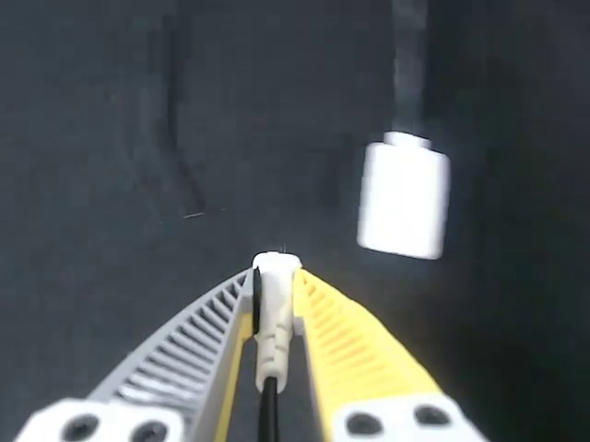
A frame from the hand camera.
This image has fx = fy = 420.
Input: Report the depth value at the spot at pixel (520, 198). [millimeters] Answer in JSON.
Output: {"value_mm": 206}
Input: Let me know the depth of the spot at pixel (108, 30). [millimeters] Answer in JSON.
Output: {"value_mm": 243}
Input: quick q: the spot at pixel (43, 33) farther from cam than the spot at pixel (573, 163)? Answer in JSON.
Output: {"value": true}
Input: Are the camera and the spot at pixel (118, 322) separated by more than 400 mm? Answer in JSON.
Output: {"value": false}
